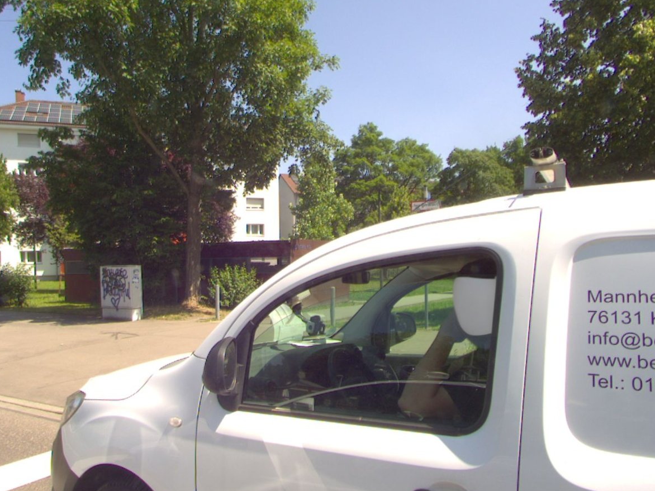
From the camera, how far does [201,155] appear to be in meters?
15.1

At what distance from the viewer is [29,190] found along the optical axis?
33881mm

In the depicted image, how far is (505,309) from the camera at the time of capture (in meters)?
1.87

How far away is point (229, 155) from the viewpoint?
16.1 m

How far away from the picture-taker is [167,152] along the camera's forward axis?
1572 cm

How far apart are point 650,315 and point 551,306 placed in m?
0.22

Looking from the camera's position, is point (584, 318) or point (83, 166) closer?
point (584, 318)

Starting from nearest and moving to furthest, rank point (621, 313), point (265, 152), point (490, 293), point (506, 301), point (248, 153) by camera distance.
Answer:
point (621, 313) < point (506, 301) < point (490, 293) < point (265, 152) < point (248, 153)

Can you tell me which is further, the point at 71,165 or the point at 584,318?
the point at 71,165

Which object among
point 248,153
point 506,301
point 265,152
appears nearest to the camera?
point 506,301

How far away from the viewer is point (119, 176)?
49.3ft

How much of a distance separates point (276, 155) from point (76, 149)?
607cm

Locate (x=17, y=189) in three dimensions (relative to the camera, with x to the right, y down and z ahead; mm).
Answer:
(-17574, -3097, 29216)

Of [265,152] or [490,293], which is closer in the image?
[490,293]

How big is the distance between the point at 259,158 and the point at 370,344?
13501 mm

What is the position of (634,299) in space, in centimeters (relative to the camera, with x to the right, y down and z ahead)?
(80, 14, 157)

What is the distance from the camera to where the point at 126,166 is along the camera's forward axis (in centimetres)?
1519

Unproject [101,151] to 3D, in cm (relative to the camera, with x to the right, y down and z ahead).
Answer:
(-697, -280, 1630)

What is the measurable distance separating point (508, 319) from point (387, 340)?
168cm

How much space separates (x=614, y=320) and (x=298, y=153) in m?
18.1

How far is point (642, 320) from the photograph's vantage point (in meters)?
1.51

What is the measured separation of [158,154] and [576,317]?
17035 millimetres

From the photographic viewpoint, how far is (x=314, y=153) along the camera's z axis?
18.0 m
